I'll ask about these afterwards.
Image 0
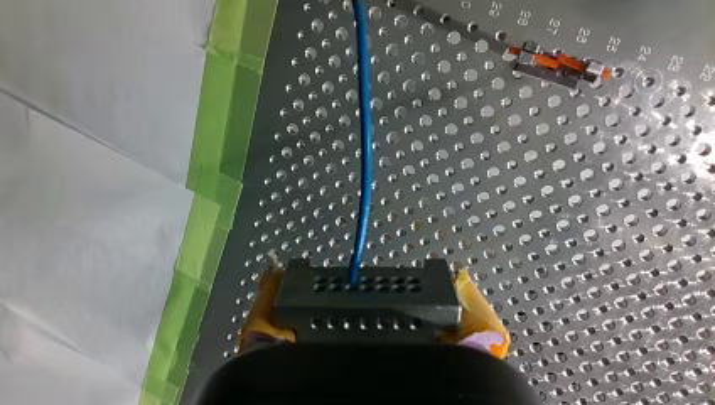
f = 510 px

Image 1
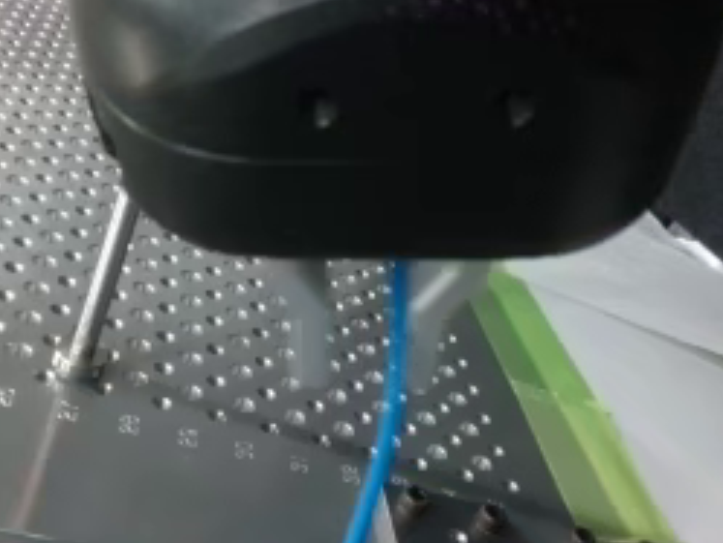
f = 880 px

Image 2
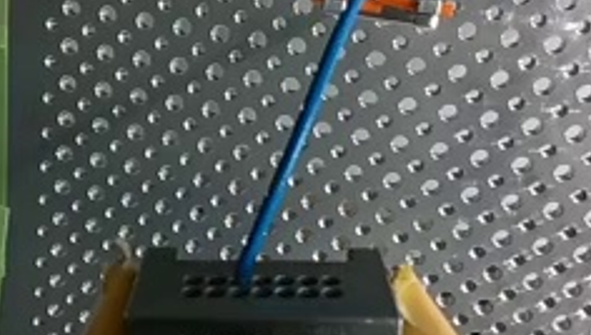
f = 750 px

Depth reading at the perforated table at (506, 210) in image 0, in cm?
38.3 cm
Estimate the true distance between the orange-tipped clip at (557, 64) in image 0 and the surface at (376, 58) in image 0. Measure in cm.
12.6 cm
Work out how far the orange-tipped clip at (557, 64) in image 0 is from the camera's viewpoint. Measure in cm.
34.5 cm
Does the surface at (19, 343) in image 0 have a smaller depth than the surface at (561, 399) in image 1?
no
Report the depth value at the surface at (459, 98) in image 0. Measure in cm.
36.7 cm
